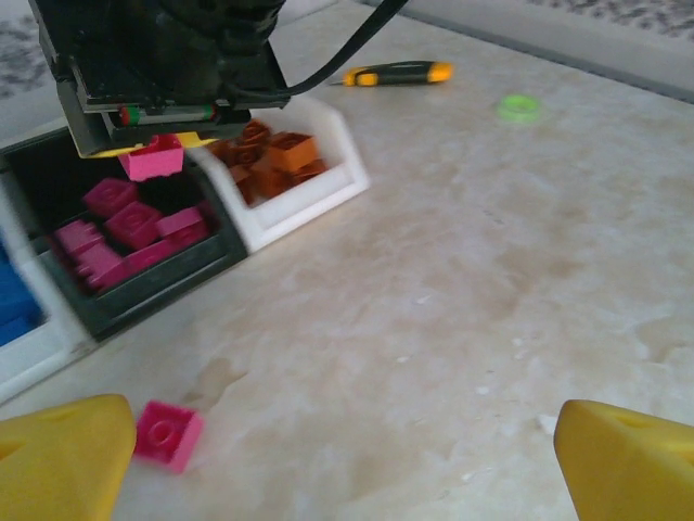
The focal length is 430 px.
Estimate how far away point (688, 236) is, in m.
0.356
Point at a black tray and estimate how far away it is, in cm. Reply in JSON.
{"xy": [164, 287], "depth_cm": 29.5}
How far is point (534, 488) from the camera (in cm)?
23.6
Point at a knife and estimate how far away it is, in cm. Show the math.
Pixel: (396, 74)
Endpoints: (342, 76), (452, 71)
Apparent size = sqrt((452 - 342)^2 + (76 - 71)^2) = 110 px
Physical size ≈ 13.5 cm
Depth = focal length * physical size / apparent size = 430 * 13.5 / 110 = 52.8 cm
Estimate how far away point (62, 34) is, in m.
0.163
